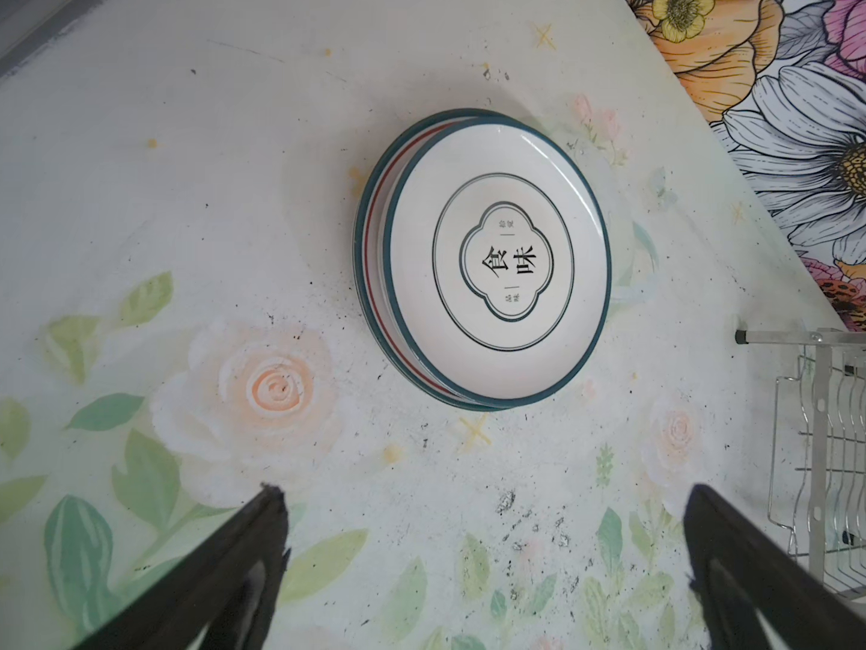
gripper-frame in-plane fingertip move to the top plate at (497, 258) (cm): 0.9 to the right, then 2.4 down
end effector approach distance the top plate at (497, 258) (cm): 19.6
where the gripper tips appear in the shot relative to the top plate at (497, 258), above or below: below
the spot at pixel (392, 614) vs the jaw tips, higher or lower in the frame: lower
